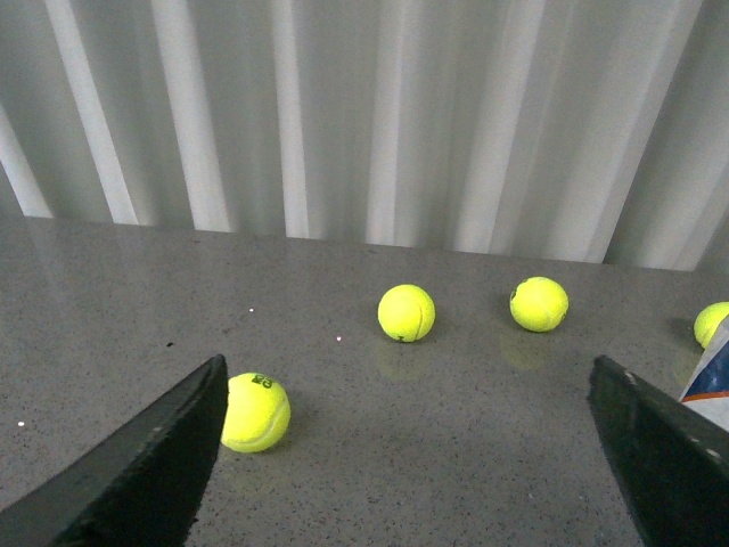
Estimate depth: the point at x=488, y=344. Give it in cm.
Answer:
54.5 centimeters.
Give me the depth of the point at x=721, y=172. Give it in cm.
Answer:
63.3 centimeters.
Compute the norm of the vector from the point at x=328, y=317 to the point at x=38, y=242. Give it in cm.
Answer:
49.1 centimeters.
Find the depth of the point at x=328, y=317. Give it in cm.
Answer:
57.4 centimeters.
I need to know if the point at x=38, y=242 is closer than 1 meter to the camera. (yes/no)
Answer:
Yes.
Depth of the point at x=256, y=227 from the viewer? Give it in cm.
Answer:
77.6 centimeters.
